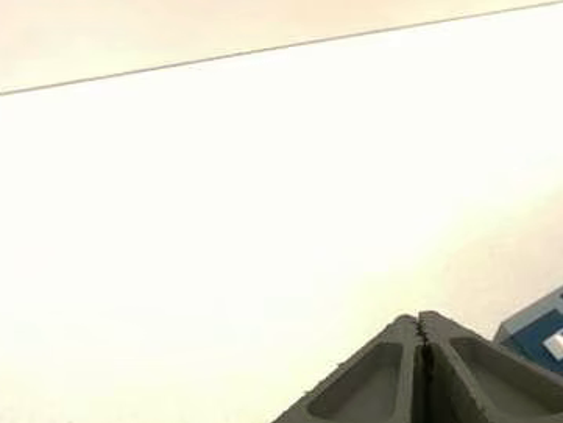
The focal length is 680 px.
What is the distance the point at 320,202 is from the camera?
562 millimetres

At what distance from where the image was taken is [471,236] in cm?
53.8

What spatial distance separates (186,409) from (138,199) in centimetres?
18.5

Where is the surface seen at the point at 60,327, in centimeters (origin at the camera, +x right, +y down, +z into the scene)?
(-15.3, 8.1, 49.7)

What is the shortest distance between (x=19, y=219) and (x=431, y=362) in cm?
49.3

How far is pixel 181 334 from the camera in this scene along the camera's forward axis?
49.1cm

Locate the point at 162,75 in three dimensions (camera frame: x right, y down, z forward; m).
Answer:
(-0.108, -0.127, 0.655)

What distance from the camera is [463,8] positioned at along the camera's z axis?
0.69 m

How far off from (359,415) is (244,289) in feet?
1.40

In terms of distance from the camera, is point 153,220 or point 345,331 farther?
point 153,220

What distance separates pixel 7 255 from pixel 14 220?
32 mm

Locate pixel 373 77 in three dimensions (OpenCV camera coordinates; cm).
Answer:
(9.1, -13.1, 65.5)

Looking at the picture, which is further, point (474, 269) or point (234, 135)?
point (234, 135)

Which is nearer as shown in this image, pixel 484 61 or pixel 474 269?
pixel 474 269

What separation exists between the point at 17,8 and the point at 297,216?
10.73 inches

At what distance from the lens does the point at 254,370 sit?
18.63 inches

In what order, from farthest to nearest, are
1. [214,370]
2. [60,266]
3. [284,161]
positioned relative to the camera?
[284,161], [60,266], [214,370]

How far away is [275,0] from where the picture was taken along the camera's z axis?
62.4cm

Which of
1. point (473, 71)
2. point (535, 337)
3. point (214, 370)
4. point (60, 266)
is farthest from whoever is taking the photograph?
point (473, 71)

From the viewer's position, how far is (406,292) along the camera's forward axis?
0.51 metres

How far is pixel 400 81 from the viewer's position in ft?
2.14

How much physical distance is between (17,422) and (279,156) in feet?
0.93

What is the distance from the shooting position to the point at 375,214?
55.4 centimetres
